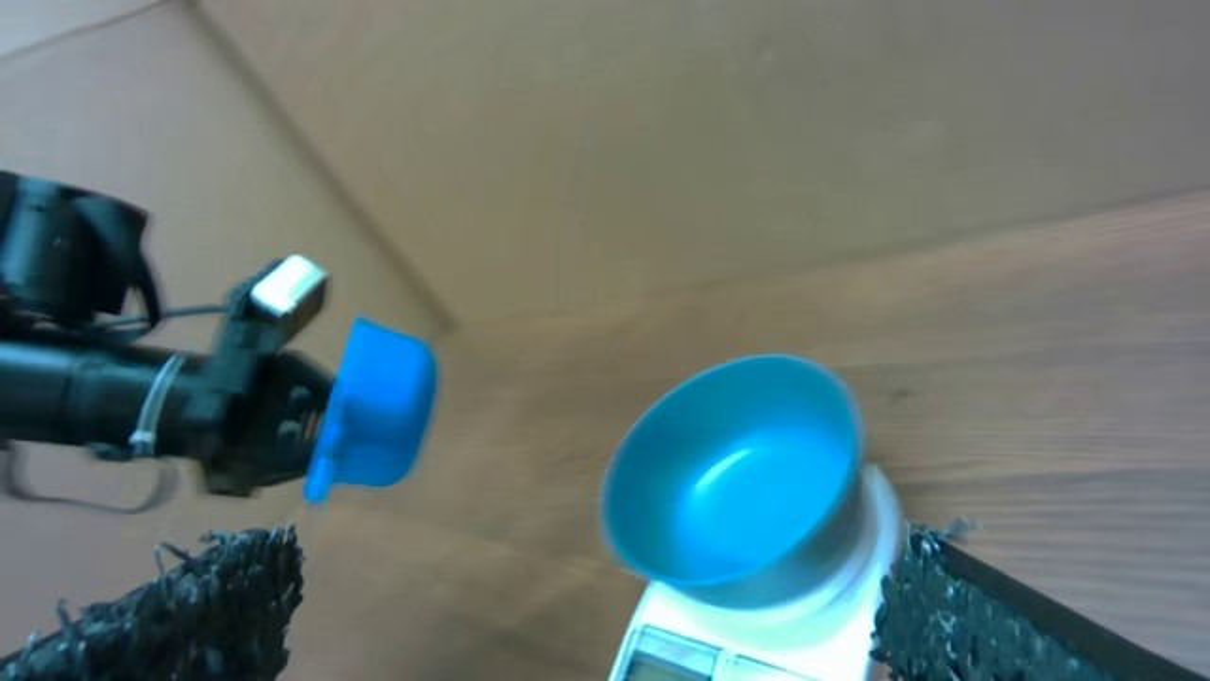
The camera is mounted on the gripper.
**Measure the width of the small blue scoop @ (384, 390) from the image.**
0.048 m

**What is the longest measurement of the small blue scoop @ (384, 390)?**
0.079 m

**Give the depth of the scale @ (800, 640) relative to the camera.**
0.342 m

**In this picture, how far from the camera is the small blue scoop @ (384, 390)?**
0.306 m

